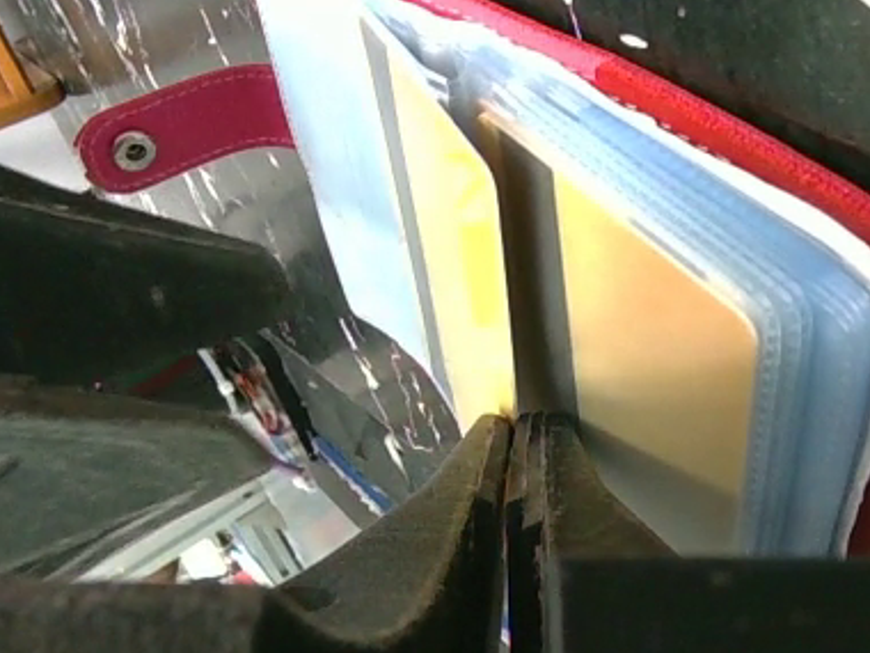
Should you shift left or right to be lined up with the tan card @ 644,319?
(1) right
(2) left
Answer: (1) right
